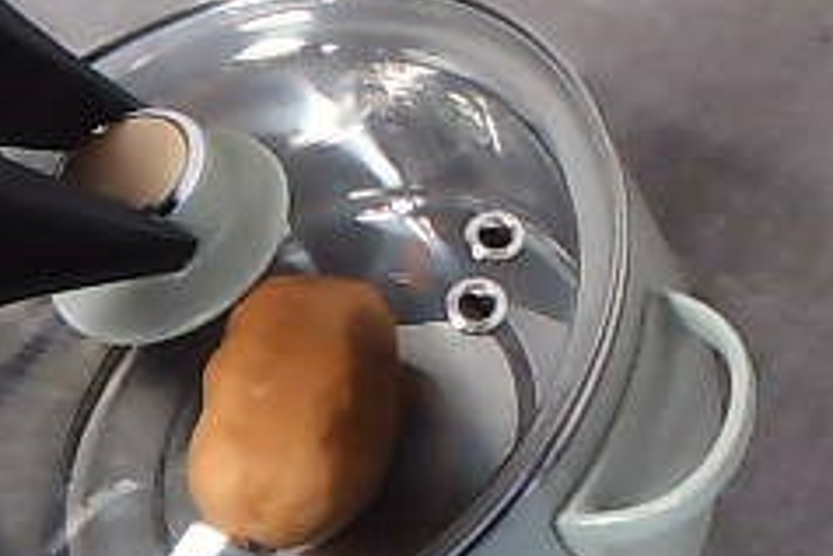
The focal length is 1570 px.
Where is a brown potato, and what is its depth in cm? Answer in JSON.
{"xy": [295, 435], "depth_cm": 45.8}
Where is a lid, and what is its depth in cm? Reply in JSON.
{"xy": [442, 148], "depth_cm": 51.7}
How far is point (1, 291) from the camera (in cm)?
38.4
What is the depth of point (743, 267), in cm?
57.3
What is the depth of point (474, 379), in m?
0.54
